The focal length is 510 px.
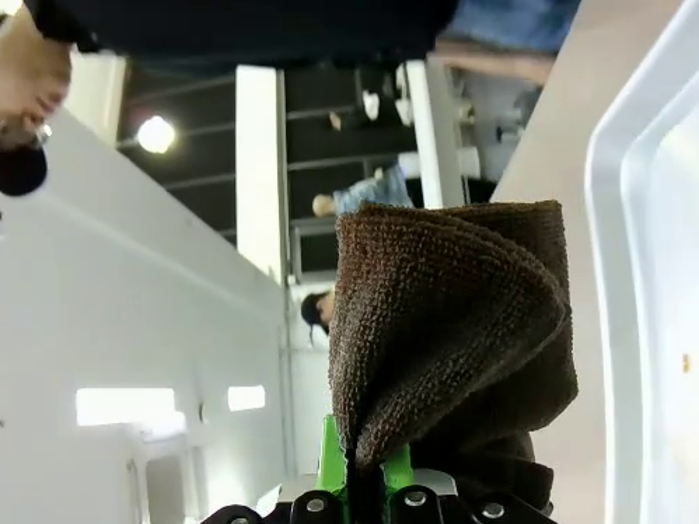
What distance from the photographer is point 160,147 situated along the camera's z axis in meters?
4.526

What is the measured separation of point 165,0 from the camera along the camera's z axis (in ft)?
1.591

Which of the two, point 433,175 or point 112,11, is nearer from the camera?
point 112,11

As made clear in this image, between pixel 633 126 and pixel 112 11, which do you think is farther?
pixel 112 11

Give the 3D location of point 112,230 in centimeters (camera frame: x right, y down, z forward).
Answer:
(-129.9, -18.5, 261.1)

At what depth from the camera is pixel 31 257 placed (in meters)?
1.937

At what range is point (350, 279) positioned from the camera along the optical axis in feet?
0.407

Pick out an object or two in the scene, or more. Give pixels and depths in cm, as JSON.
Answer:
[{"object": "tray", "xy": [612, 226], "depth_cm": 34.8}, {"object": "cloth", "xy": [451, 324], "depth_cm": 11.4}]

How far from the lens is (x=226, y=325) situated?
3.990 meters

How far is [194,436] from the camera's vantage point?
10.380 feet

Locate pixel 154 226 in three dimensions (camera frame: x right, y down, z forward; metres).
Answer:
(-1.231, -0.236, 3.084)

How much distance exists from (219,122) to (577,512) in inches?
202.09

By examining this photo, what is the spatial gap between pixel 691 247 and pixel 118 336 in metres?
2.727

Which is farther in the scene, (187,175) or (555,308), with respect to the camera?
(187,175)

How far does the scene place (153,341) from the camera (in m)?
2.884

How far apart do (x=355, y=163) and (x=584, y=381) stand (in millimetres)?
4843

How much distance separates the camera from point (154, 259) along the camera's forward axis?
3025 millimetres

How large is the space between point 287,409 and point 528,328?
527.5 centimetres
